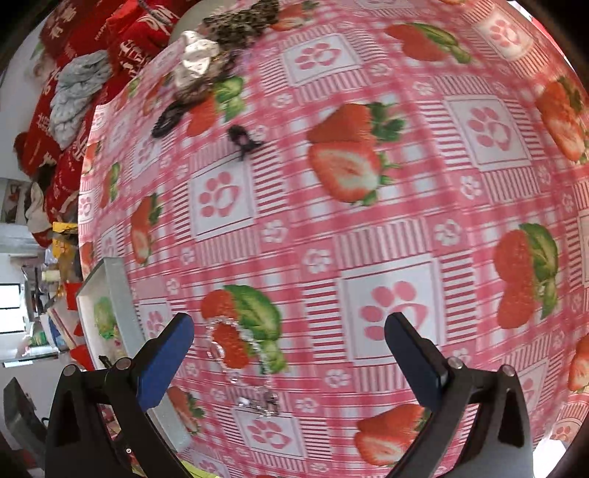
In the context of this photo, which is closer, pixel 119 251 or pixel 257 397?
pixel 257 397

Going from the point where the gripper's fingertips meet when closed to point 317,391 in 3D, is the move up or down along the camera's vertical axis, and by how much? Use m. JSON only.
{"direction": "down", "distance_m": 0.079}

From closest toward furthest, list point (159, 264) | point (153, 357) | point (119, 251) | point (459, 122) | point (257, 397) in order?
1. point (153, 357)
2. point (459, 122)
3. point (257, 397)
4. point (159, 264)
5. point (119, 251)

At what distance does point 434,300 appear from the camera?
5.14 inches

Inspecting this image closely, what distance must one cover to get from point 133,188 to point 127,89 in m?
0.342

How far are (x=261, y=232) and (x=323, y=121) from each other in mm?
105

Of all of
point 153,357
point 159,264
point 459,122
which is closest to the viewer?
point 153,357

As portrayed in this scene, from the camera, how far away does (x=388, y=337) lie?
3.89 inches

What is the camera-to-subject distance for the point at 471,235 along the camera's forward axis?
0.121 m

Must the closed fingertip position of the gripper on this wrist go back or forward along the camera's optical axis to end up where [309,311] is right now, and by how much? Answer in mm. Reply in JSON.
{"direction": "forward", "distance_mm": 35}

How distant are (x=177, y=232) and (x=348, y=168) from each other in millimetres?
178

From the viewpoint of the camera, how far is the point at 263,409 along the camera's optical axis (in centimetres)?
17.7

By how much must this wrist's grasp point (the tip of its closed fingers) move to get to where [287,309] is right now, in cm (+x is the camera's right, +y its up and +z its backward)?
(-0.2, -0.8, -4.1)

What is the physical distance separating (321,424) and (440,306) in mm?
142

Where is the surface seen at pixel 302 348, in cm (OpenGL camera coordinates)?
(1.0, -7.6, -16.5)

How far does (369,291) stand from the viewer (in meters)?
0.148

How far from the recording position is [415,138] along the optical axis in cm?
13.5

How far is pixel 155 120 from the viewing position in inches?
9.99

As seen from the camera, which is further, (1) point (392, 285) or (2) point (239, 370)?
(2) point (239, 370)

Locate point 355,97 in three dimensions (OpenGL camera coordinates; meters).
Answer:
(0.056, 0.129, -0.152)

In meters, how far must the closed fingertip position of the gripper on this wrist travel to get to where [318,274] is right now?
0.044

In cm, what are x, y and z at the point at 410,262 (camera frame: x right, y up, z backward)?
(8.2, -0.8, -13.8)

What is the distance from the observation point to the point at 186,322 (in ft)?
0.320

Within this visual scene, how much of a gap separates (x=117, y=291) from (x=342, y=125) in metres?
0.320

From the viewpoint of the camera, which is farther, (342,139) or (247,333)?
(247,333)

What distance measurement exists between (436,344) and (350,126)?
177mm

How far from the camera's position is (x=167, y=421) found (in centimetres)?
20.7
